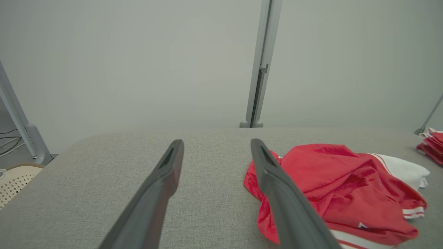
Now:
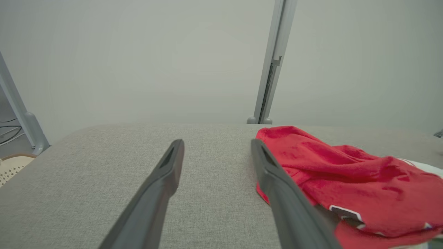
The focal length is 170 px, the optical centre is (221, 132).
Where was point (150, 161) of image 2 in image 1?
[152, 164]
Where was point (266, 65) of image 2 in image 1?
[255, 73]
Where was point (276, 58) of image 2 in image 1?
[263, 65]
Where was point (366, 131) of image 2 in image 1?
[345, 130]
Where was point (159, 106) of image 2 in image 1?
[156, 114]
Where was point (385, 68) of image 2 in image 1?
[365, 71]
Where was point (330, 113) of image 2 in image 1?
[316, 115]
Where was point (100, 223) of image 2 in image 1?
[114, 216]
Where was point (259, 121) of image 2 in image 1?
[250, 125]
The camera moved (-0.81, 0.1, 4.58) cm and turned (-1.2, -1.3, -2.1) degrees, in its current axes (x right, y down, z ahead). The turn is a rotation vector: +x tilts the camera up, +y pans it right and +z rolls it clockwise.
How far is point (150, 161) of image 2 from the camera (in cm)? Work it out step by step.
In image 1: (152, 164)
Lens distortion: small
Without the rotation = (152, 164) rotated by (1.2, 1.3, 2.1) degrees = (156, 158)
Disparity in x = 156 - 150 = 6 px, too small to triangulate
Depth by eye ≈ 28.4 cm
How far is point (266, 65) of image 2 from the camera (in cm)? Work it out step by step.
In image 1: (255, 73)
Lens distortion: small
Without the rotation = (255, 73) rotated by (1.2, 1.3, 2.1) degrees = (262, 70)
Disparity in y = 70 - 65 = 5 px, too small to triangulate
Depth by eye ≈ 67.6 cm
